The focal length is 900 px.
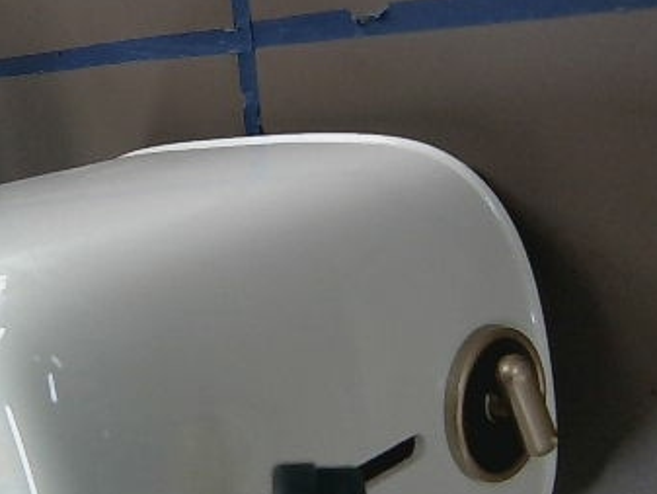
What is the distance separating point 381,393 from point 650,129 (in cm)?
9.9

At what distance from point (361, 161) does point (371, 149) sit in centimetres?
1.5

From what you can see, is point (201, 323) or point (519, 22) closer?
point (201, 323)

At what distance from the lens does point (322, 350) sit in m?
0.205

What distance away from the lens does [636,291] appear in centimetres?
25.3

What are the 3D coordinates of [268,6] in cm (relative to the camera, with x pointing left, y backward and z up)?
(2.2, -32.4, 8.8)

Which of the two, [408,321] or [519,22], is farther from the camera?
[519,22]

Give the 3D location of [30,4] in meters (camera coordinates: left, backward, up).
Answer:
(0.151, -0.442, 0.123)

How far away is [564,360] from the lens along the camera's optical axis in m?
0.276

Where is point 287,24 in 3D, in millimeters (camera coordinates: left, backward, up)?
(15, -319, 80)

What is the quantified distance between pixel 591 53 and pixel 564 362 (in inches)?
3.59

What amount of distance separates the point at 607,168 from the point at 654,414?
0.070m

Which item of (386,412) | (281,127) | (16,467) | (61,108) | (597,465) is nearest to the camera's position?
(16,467)

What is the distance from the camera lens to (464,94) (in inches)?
10.81

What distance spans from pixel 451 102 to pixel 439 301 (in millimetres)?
75

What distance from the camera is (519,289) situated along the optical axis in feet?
0.825

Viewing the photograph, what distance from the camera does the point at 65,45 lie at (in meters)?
0.429

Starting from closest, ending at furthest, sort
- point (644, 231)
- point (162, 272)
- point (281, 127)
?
point (162, 272) < point (644, 231) < point (281, 127)

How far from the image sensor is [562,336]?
0.899 ft

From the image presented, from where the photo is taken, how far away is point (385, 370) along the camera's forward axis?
216 mm

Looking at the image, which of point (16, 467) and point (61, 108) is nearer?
point (16, 467)

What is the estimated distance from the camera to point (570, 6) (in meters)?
0.244
